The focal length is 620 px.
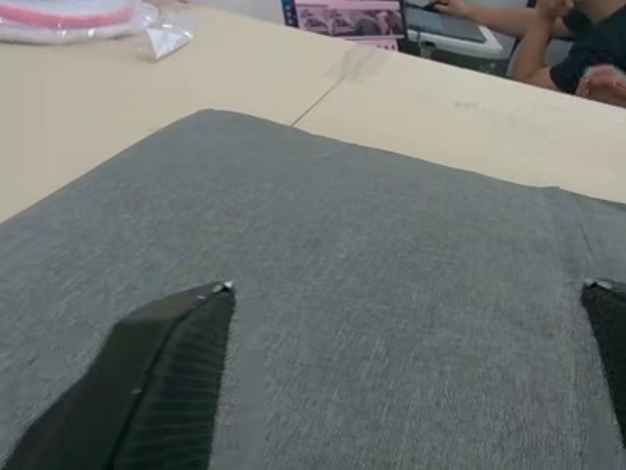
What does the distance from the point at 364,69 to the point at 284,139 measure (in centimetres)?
33.8

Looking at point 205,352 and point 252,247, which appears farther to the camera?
point 252,247

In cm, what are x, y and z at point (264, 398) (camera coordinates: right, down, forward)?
(-1.3, 4.6, 17.2)

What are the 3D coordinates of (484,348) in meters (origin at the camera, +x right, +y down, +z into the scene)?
(0.057, 0.038, 0.201)

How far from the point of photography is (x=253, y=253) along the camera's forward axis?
0.774 ft

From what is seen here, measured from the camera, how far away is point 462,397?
0.589ft

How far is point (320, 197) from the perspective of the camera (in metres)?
0.28

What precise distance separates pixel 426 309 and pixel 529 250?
79 mm

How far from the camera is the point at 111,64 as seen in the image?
20.52 inches

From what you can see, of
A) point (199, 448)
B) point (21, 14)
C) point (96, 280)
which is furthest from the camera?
point (21, 14)

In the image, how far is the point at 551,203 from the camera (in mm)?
321

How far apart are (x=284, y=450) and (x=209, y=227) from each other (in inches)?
4.50

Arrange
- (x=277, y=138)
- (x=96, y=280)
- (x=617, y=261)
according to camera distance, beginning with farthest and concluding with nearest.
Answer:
1. (x=277, y=138)
2. (x=617, y=261)
3. (x=96, y=280)

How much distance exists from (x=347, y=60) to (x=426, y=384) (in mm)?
534

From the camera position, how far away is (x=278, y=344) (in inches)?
7.56

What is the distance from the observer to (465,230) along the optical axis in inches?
10.87

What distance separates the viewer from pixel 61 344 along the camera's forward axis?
0.601 ft

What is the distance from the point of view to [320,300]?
0.702 ft

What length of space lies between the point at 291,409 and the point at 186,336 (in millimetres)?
98

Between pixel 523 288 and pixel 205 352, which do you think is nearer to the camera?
pixel 205 352

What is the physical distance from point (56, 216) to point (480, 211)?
18.7 cm

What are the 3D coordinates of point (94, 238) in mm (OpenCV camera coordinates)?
(-80, 1, 234)

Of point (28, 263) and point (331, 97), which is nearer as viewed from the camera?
point (28, 263)
